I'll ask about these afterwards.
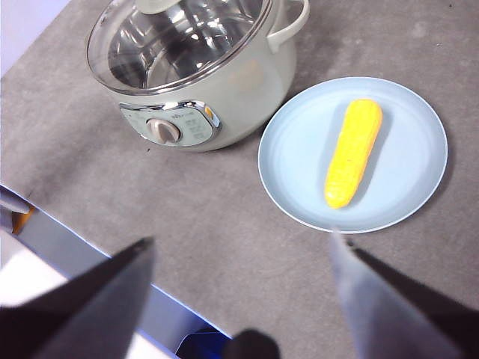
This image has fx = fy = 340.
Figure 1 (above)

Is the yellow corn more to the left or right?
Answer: right
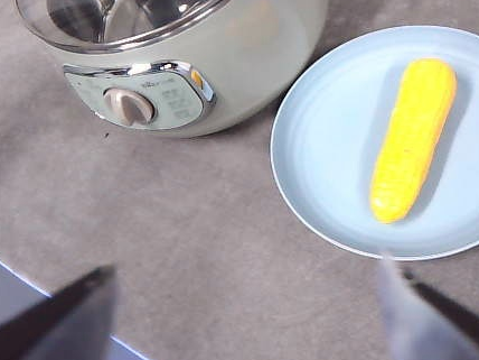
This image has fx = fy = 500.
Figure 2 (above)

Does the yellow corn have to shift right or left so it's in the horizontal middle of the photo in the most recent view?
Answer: left
